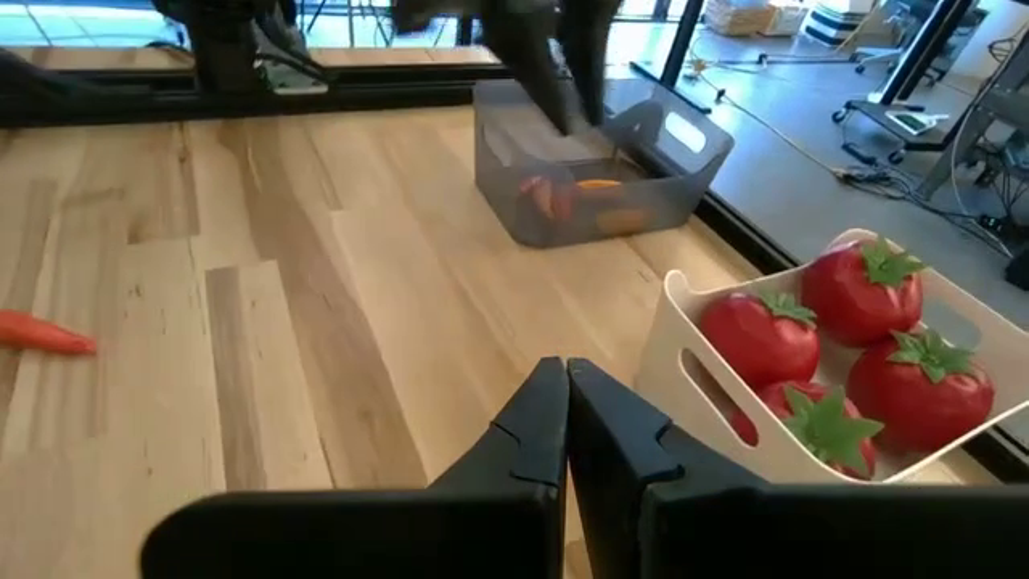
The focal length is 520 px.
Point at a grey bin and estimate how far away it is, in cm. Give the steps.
Pixel: (555, 214)
Endpoints: (477, 164), (723, 161)
Size in pixels = √((723 − 477)² + (164 − 161)²) = 246 px
Actual size ≈ 20.4 cm
Distance from the camera = focal length × actual size / size in pixels = 520 × 20.4 / 246 = 43.1 cm
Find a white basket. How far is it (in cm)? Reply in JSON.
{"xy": [680, 388], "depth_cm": 27.9}
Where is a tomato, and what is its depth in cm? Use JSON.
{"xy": [920, 386], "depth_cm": 27.8}
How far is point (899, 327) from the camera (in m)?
0.30
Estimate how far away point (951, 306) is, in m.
0.31
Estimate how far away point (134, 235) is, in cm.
35.6
